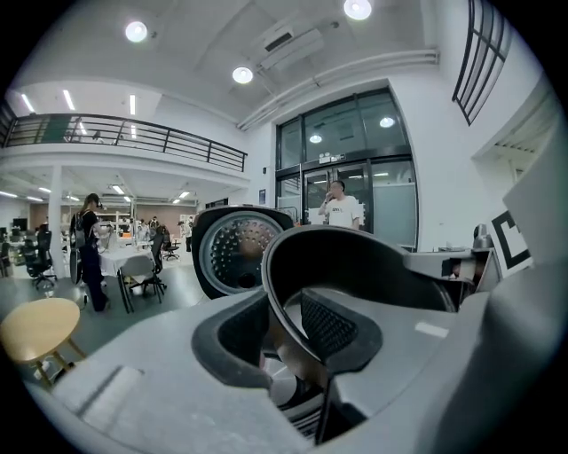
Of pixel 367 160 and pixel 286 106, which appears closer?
pixel 367 160

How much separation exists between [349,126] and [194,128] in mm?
4154

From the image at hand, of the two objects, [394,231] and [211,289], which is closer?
[211,289]

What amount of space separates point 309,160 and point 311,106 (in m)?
1.658

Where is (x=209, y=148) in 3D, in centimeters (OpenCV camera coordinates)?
(-216.4, -229.8, 333.5)

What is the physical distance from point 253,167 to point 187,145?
6.808ft

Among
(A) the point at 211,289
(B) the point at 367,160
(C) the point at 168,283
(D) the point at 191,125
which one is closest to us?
(A) the point at 211,289

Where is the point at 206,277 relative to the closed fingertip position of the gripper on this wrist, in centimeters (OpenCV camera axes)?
(-18.5, 6.6, 16.6)

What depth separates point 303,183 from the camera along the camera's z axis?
132.54 inches

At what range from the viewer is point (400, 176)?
6.694 ft

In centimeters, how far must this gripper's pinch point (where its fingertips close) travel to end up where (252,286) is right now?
26.0

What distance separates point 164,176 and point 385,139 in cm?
518.8

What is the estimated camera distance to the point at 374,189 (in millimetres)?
2402

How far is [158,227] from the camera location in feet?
6.359

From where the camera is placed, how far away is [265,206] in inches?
151.89

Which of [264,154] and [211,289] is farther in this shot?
[264,154]

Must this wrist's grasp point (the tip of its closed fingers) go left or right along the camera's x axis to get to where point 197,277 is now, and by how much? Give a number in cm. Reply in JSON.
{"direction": "left", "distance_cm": 20.0}

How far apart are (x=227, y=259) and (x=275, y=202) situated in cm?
375.5

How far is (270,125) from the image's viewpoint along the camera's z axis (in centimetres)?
367.1

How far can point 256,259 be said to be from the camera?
328 mm

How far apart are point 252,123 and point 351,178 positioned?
12.167ft

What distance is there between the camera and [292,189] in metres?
3.719

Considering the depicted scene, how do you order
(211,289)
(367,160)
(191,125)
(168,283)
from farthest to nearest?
(191,125) > (367,160) > (168,283) > (211,289)

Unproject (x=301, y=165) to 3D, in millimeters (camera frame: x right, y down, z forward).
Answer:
(500, -1614, 3342)

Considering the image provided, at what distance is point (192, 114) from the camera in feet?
9.057

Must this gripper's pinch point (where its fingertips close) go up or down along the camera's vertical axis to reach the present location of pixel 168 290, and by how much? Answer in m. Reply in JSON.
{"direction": "down", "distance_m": 1.055}

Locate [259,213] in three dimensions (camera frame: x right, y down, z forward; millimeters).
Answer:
(-53, -30, 306)
